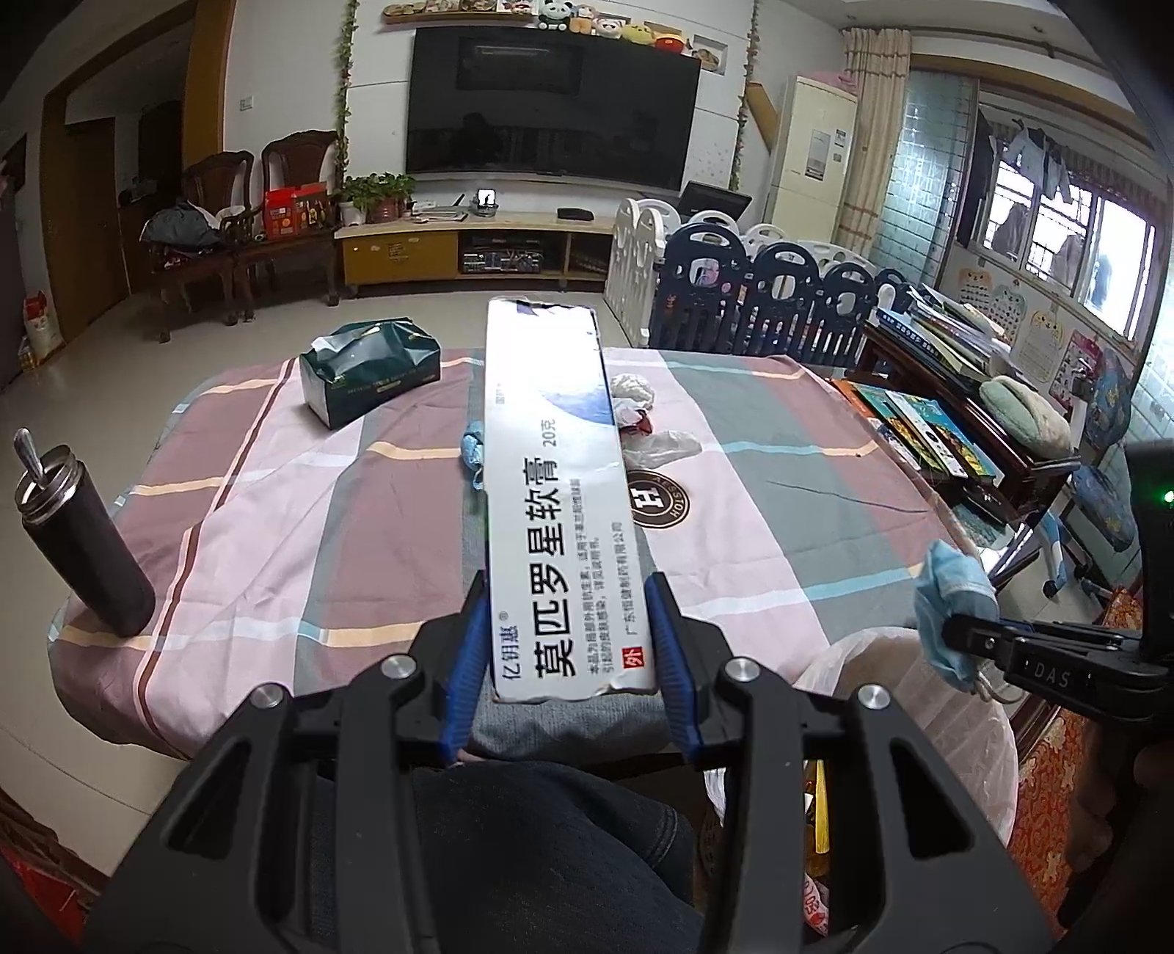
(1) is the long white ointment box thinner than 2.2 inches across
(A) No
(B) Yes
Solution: B
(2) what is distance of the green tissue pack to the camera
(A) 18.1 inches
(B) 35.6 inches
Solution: A
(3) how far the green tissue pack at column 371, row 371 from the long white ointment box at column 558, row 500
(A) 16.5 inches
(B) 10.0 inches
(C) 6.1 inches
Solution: A
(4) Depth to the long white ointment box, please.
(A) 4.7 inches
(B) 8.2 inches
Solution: A
